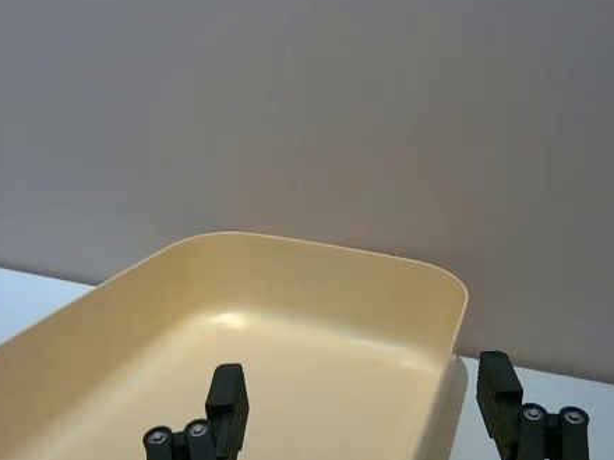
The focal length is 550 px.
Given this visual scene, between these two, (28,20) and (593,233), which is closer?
(593,233)

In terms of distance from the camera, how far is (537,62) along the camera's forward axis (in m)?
0.340

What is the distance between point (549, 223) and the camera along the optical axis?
1.232ft

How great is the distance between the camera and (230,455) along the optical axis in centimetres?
15.2

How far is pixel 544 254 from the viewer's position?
385 millimetres

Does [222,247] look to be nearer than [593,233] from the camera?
No

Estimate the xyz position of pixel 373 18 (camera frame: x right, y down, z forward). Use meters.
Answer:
(0.045, -0.140, 0.370)

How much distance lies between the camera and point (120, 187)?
514 millimetres

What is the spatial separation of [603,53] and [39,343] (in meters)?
0.391

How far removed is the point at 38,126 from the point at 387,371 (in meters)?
0.380

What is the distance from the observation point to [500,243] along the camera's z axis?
1.298 ft

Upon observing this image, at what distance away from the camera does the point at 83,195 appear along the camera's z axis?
1.752ft

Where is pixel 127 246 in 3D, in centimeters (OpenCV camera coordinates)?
(-17.1, 1.6, 54.0)

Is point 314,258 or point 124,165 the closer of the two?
point 314,258

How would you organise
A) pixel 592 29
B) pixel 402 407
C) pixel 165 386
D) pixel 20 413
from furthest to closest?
pixel 165 386, pixel 402 407, pixel 20 413, pixel 592 29

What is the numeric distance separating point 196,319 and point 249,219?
9.8 centimetres

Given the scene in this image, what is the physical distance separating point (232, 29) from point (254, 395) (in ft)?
0.875

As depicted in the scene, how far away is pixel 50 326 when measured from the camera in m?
0.360

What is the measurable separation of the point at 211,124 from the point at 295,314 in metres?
0.171

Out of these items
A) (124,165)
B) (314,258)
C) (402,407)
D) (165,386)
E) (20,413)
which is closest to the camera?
(20,413)

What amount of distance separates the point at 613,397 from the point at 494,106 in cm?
23.0

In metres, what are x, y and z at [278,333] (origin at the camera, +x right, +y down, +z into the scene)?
(-0.024, 0.089, 0.467)

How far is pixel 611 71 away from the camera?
325 mm
